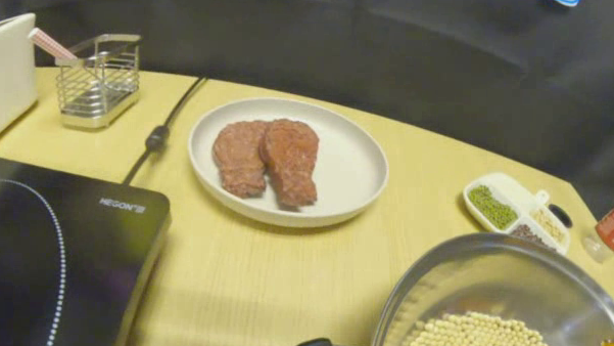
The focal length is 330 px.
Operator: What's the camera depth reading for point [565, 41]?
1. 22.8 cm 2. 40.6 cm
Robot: 2
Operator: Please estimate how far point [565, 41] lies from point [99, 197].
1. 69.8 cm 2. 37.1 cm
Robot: 1
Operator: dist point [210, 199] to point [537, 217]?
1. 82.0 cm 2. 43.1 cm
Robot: 2
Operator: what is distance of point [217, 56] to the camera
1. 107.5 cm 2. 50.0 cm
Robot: 2
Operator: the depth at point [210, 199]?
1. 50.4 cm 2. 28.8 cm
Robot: 2
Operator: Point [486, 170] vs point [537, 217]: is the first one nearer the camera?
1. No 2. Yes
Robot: 1
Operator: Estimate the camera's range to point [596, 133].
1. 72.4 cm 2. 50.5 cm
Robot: 2
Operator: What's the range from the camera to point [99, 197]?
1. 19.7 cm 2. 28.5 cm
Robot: 1
